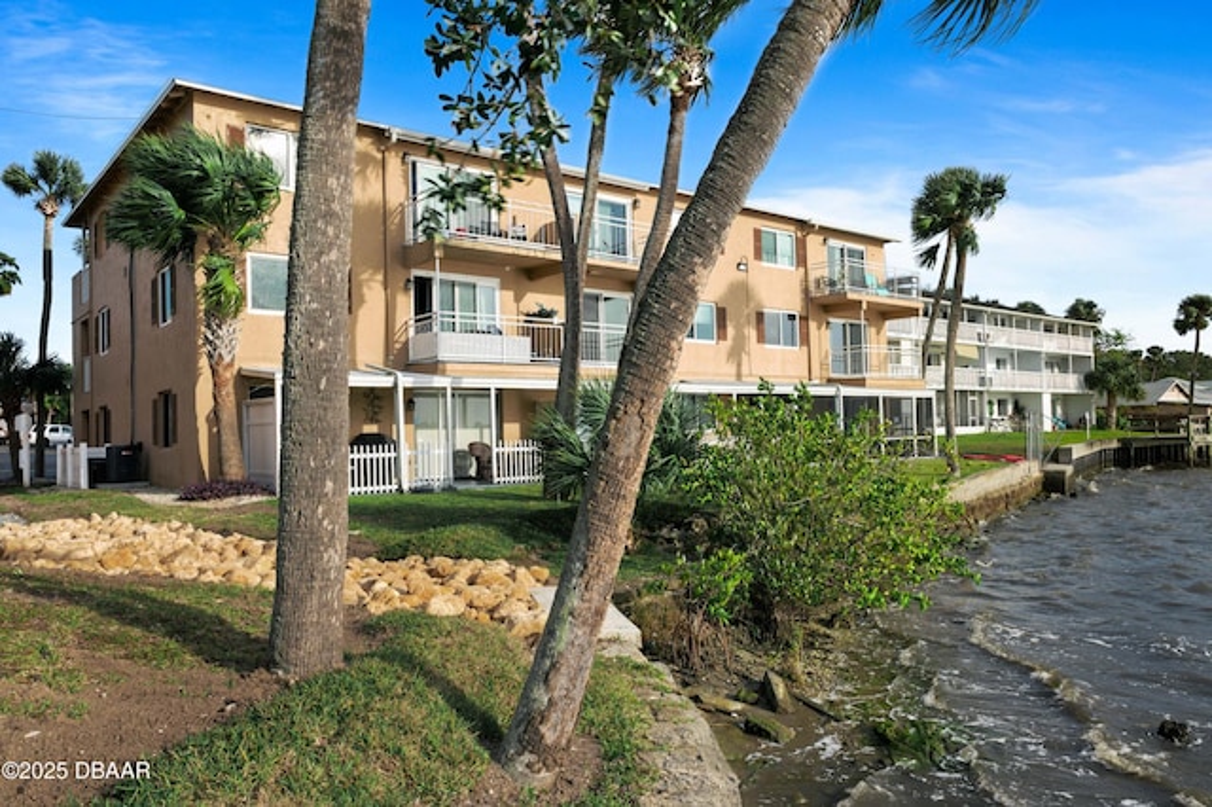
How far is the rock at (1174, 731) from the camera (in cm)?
771.1
